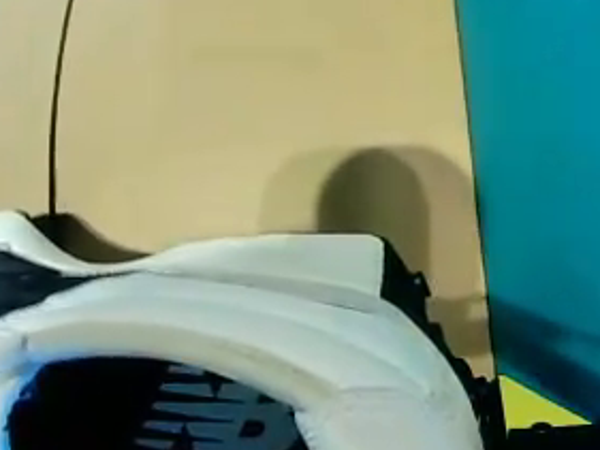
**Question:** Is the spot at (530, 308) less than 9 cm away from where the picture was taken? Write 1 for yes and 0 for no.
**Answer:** 0

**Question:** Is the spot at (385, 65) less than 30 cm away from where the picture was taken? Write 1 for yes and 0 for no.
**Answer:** 1

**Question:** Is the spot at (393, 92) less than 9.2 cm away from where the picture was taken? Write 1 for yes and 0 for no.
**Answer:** 0

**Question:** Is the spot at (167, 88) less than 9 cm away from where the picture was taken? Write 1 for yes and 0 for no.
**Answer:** 0

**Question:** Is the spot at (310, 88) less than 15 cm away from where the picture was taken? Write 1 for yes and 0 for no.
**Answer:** 0

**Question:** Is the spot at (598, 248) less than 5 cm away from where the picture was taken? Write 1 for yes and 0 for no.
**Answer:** 0

